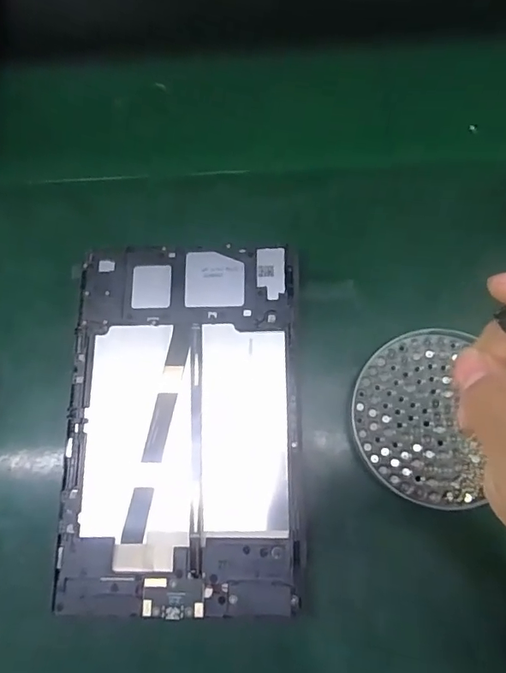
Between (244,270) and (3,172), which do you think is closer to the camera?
(244,270)

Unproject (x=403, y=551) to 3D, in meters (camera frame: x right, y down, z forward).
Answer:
(0.098, 0.140, 0.319)

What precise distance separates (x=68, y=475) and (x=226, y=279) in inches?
6.61

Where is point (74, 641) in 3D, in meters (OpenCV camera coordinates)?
(-0.115, 0.196, 0.313)

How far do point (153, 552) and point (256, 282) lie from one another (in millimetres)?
189

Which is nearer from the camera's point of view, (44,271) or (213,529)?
(213,529)

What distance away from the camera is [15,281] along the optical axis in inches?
15.57

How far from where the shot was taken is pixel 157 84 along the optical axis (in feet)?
1.406

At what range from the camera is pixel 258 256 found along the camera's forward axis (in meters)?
0.350

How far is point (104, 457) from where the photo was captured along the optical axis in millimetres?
321

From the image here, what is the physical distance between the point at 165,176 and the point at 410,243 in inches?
7.83

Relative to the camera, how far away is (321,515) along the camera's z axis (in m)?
0.318

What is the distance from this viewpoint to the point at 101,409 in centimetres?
33.1

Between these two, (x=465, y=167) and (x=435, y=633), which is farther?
(x=465, y=167)

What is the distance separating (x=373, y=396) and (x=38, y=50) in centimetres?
44.6

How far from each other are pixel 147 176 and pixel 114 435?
20.9cm

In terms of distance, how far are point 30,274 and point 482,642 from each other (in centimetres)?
41.5

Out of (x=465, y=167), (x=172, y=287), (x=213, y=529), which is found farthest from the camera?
(x=465, y=167)

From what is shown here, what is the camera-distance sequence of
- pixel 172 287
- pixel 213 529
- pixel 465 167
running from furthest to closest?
1. pixel 465 167
2. pixel 172 287
3. pixel 213 529

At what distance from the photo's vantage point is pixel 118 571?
0.300m

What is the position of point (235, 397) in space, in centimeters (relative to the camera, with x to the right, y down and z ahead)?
(-1.2, 4.1, 32.6)

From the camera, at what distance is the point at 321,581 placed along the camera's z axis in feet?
1.030

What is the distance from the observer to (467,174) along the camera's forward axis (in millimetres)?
385
